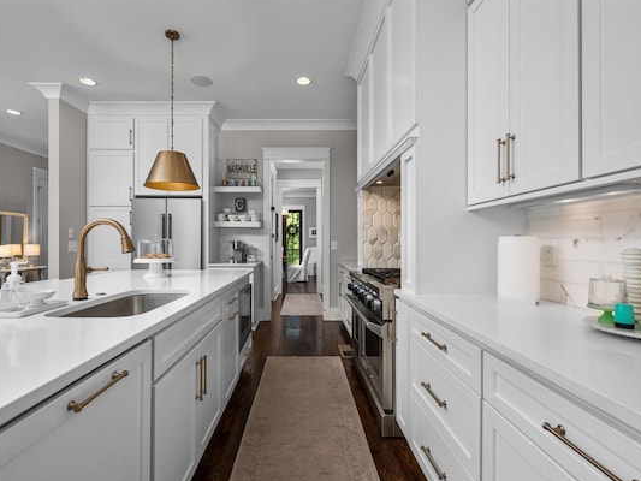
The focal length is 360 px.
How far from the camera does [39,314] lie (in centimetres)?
121

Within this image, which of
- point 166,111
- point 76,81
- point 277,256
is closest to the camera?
point 76,81

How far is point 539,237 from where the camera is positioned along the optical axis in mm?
1848

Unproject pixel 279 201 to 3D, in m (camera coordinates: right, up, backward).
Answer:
(-0.87, 0.81, -7.35)

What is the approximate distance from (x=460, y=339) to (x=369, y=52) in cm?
240

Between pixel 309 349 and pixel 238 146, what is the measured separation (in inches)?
118

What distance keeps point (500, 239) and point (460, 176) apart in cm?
40

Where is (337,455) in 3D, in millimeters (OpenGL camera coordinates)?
(84, -1132, -1886)

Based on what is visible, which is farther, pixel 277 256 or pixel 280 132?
pixel 277 256

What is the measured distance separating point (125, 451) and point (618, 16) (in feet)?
6.07

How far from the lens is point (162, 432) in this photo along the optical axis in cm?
121

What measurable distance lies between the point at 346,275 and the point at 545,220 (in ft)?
7.51

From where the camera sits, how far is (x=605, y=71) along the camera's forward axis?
1091 mm

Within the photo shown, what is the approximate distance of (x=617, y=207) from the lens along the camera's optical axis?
1.40 metres

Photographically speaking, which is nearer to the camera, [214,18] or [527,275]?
[527,275]

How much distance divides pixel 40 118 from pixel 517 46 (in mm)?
5883

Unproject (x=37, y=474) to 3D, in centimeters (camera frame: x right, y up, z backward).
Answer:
(-54, -45, -65)

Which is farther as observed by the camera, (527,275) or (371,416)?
(371,416)

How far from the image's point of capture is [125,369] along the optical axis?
38.2 inches

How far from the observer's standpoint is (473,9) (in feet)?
6.02

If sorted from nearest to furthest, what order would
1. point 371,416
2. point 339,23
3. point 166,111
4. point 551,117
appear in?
1. point 551,117
2. point 371,416
3. point 339,23
4. point 166,111

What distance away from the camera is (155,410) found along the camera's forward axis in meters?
1.15

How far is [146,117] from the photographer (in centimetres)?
436
